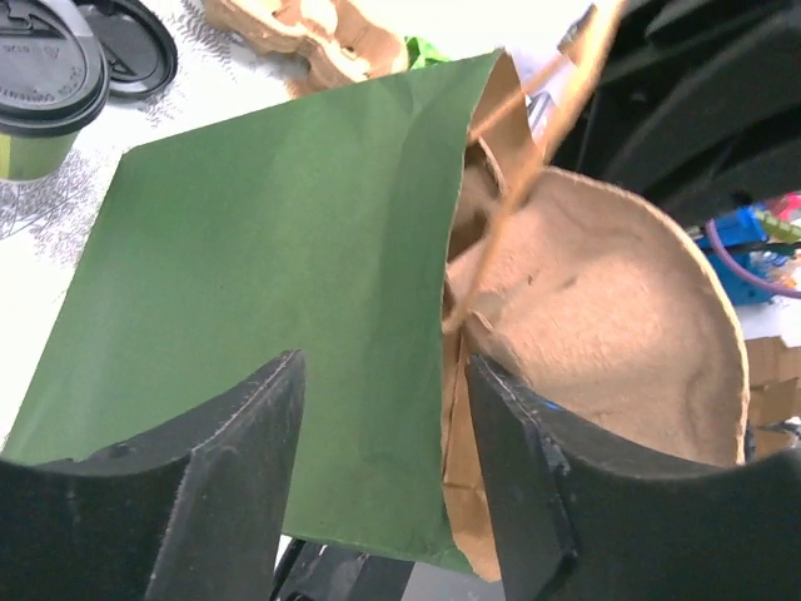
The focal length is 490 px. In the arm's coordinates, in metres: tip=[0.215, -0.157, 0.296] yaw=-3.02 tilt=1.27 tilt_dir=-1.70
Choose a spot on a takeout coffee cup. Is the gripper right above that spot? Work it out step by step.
Takeout coffee cup: at (38, 107)
Spot straight below the gripper: (325, 378)
Error right in the image: about -0.105 m
Error up in the image: about 0.145 m
Image right, in the arm's axes = (cos(yaw), sin(yaw)) = (cos(-3.02), sin(-3.02)) = (-0.993, -0.121)
Image up, in the arm's axes = (-sin(yaw), cos(yaw)) = (0.121, -0.993)
Move = error right * image right + error up * image up = -0.105 * (-0.993, -0.121) + 0.145 * (0.121, -0.993) = (0.122, -0.131) m
Goal = tip + move = (0.215, -0.157) + (0.122, -0.131) = (0.337, -0.288) m
Length of the move = sqrt(0.122^2 + (-0.131)^2) = 0.179 m
Lined up (within 0.02 m)? 0.179 >= 0.02, so no
